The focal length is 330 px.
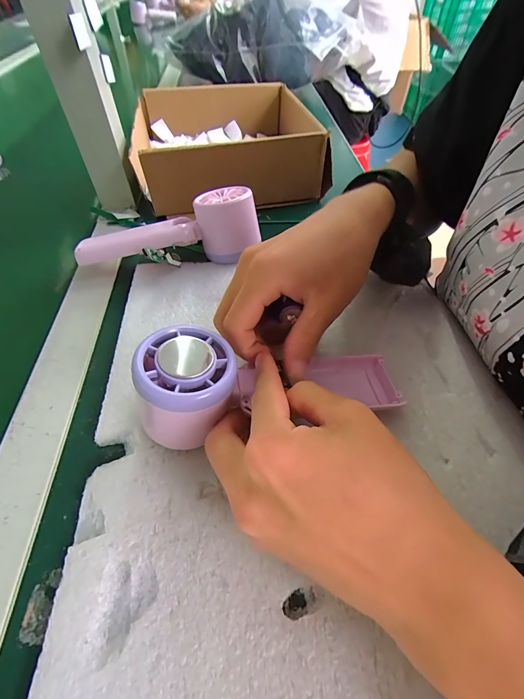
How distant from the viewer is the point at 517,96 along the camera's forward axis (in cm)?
18.8

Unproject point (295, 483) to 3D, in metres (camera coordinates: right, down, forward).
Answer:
(0.013, 0.052, 0.127)

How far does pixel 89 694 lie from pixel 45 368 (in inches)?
7.73

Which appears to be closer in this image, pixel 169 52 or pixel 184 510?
pixel 184 510

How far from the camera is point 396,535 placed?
0.12 metres

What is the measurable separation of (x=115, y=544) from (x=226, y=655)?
0.243 feet

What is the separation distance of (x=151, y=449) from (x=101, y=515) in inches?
1.66

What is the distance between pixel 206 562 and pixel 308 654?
6.0cm

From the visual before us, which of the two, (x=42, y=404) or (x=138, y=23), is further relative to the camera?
(x=138, y=23)

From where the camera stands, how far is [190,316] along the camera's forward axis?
27.4cm

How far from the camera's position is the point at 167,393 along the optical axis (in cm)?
16.7

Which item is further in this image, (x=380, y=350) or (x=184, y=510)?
(x=380, y=350)

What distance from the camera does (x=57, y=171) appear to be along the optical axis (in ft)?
2.83

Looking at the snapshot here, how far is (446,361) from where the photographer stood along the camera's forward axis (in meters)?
0.24

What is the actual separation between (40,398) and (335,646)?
234 mm

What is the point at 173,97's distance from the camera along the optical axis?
1.486 ft

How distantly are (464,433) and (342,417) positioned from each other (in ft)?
0.37

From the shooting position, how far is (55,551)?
0.18 m

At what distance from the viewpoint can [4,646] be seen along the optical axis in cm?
15.6

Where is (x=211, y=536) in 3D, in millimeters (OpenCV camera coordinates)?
(-27, 100, 176)

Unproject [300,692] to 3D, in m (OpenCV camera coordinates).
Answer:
(0.016, 0.145, 0.139)

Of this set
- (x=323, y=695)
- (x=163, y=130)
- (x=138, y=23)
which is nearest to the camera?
(x=323, y=695)

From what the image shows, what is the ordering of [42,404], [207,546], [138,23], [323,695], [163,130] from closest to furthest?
1. [323,695]
2. [207,546]
3. [42,404]
4. [163,130]
5. [138,23]
